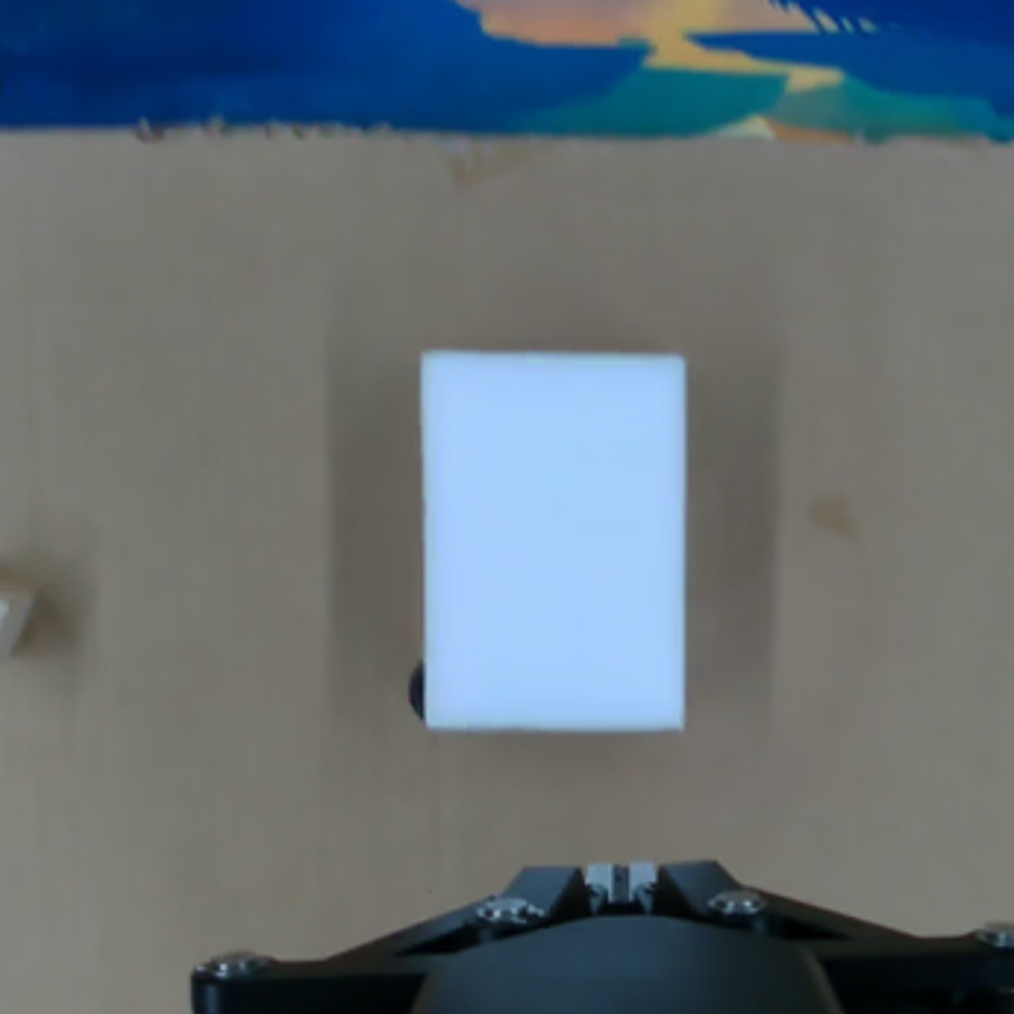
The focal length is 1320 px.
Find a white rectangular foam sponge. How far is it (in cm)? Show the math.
Pixel: (551, 424)
Edge pixels: (554, 354), (554, 730)
Apparent size = 730 - 354 = 376 px
Physical size: about 9.9 cm
Depth = focal length * physical size / apparent size = 1320 * 9.9 / 376 = 34.8 cm
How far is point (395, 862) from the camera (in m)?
0.387
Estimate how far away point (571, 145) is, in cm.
37.3
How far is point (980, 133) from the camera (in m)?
0.380
